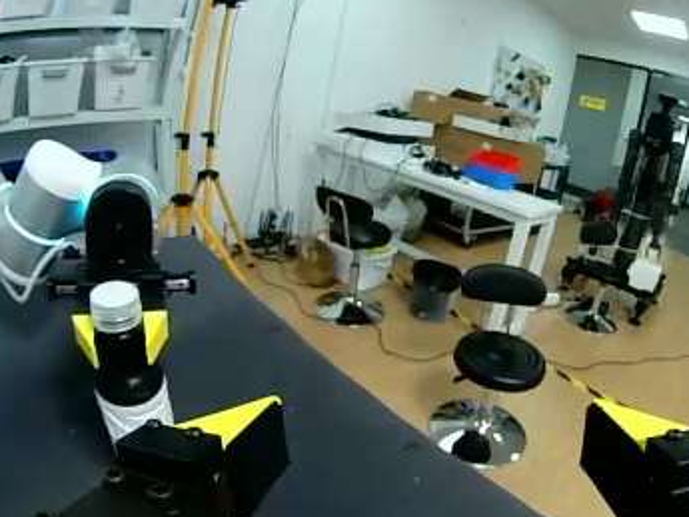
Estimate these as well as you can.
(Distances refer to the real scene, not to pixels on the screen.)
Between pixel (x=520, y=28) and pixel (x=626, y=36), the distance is 4.8 feet.
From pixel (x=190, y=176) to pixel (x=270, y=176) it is 1.9 feet.
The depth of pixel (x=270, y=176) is 8.9 feet.
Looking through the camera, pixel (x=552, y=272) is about 9.5 feet away.
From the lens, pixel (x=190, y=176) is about 7.6 feet away.
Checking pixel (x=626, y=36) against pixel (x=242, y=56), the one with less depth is pixel (x=242, y=56).
